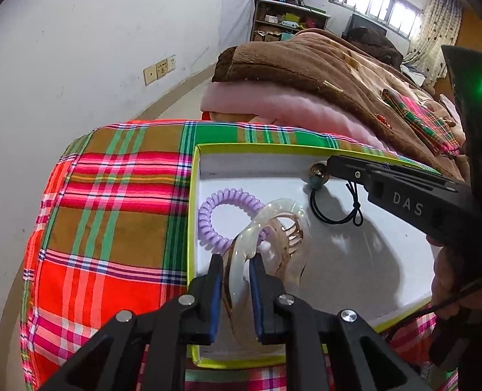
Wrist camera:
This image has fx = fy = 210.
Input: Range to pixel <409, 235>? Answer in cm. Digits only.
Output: 16.8
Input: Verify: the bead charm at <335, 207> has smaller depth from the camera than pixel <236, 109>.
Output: Yes.
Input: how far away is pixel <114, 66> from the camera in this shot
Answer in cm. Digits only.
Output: 59.9
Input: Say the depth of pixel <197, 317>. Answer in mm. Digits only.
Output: 68
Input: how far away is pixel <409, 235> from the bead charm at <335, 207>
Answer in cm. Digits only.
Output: 10.5
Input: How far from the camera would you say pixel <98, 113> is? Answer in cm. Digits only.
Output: 64.1
